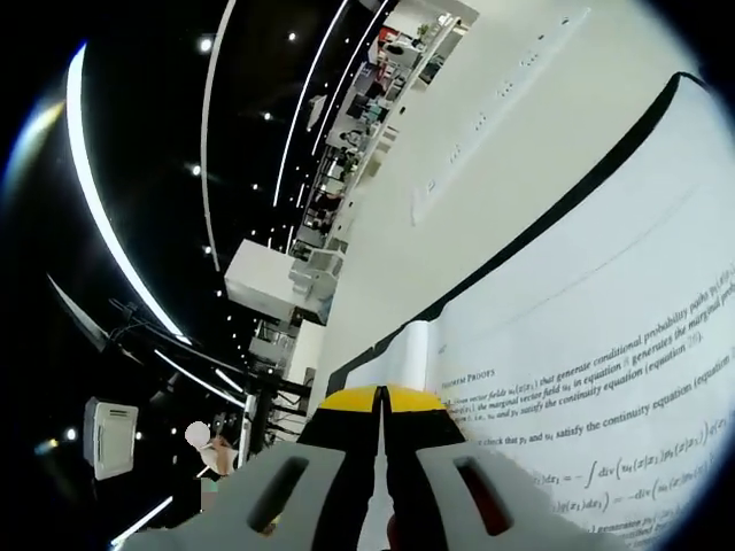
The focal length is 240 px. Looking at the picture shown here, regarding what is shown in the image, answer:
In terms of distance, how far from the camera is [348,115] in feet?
14.58

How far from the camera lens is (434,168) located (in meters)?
0.25

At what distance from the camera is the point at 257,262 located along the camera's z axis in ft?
14.36

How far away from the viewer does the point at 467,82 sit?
233 mm

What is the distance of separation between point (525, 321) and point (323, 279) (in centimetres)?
365.8

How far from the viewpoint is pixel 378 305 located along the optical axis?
0.27m

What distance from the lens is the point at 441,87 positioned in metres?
0.37

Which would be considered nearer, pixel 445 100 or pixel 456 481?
pixel 456 481

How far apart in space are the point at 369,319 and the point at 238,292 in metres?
4.81

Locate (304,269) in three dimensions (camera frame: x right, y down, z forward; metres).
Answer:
(-1.123, -0.182, 3.668)

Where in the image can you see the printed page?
(597, 380)

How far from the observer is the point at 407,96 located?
1.58 meters

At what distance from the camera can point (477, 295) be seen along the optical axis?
0.10 m

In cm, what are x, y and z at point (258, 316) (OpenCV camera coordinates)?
(-246.1, 74.0, 460.8)

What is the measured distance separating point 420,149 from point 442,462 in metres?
0.39

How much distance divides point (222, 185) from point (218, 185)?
0.09m

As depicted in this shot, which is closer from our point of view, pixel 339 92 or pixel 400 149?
pixel 400 149

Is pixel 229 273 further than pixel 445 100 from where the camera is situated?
Yes
